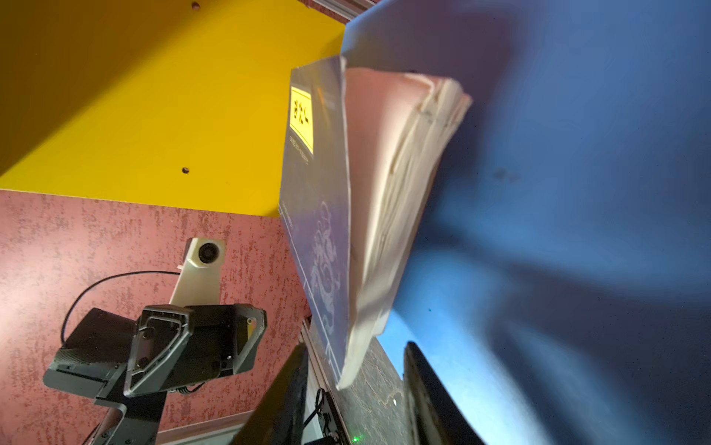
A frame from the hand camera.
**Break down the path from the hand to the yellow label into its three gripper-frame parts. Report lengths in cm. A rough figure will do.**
The yellow label is 3 centimeters to the left, 7 centimeters up and 8 centimeters forward.

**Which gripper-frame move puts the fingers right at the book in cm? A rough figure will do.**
1 centimeter to the right, 5 centimeters up and 1 centimeter forward in the hand's frame.

